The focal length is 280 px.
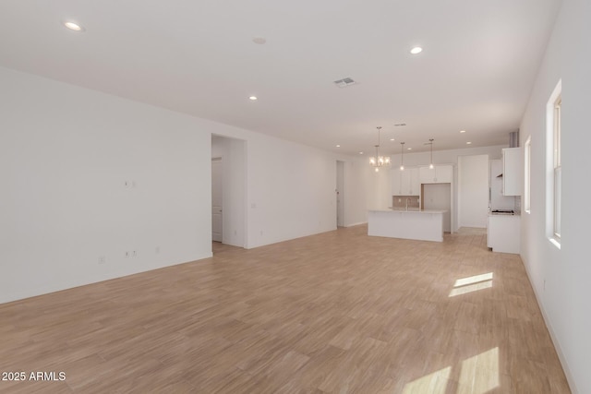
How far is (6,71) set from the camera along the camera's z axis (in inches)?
144

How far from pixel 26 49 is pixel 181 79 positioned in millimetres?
1658

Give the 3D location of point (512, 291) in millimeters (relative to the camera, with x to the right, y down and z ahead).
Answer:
(3103, 1344, 3959)

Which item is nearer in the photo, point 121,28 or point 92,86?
point 121,28

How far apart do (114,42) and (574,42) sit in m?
4.13

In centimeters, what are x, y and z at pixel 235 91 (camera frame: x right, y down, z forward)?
(-95, -168, 442)

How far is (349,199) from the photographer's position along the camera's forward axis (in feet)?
38.0

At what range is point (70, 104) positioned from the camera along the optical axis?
4.23 m

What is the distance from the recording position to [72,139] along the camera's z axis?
425cm

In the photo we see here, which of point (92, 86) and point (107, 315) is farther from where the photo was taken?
point (92, 86)

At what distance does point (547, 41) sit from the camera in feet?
9.57

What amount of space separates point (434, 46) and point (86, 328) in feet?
15.9

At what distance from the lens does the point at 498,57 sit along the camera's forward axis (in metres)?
3.31

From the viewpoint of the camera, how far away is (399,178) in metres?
10.6

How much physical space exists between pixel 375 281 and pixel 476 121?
4.45 m

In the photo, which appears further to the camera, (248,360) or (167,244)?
(167,244)

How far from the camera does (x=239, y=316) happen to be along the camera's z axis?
318 centimetres

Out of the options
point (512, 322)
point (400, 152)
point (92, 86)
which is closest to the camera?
point (512, 322)

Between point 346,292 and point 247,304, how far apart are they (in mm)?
1406

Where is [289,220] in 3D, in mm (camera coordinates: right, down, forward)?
(-185, 713, 8570)

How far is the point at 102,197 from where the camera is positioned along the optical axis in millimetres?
4566

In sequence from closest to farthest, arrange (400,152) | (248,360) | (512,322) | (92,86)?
1. (248,360)
2. (512,322)
3. (92,86)
4. (400,152)

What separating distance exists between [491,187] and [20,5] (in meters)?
11.1
